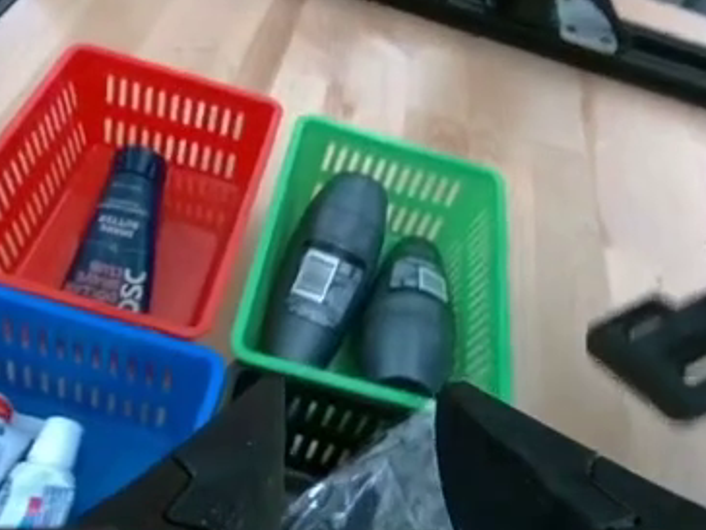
Robot, how far forward along the gripper's pointing direction is the dark blue tube at pixel x=123, y=224 from your fingertips? Answer: 19.5 cm.
What advance is still needed to bring the fingertips level with the blue tray at pixel x=90, y=373? Answer: 12.6 cm.
Is the robot's tool lined up with the dark blue tube at pixel x=123, y=224, allowing 4 cm of error? (Y/N) Answer: N.
Where's the blue tray at pixel x=90, y=373 relative to the claw, left or right? Answer: Left.
